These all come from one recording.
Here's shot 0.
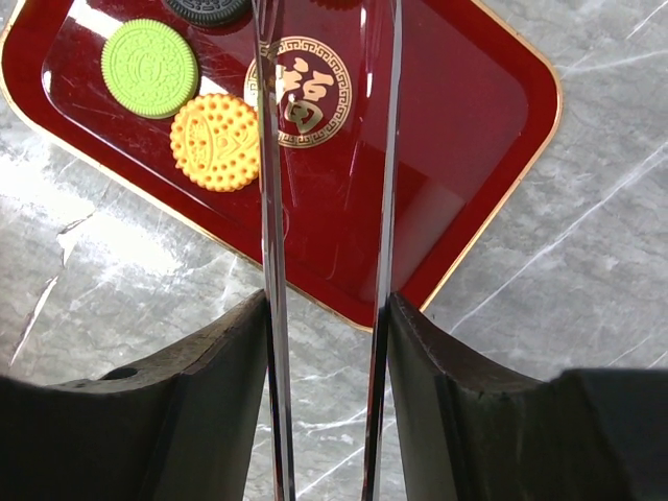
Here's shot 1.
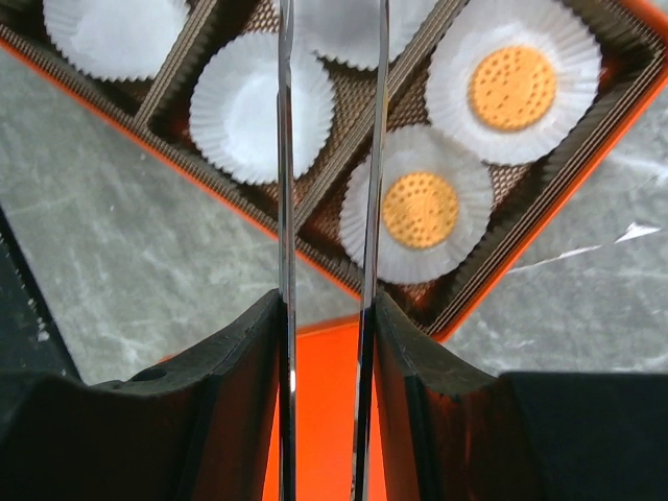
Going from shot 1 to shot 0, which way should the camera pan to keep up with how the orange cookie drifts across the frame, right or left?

left

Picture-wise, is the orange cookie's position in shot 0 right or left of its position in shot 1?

left

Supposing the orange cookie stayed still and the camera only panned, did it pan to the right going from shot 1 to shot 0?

yes

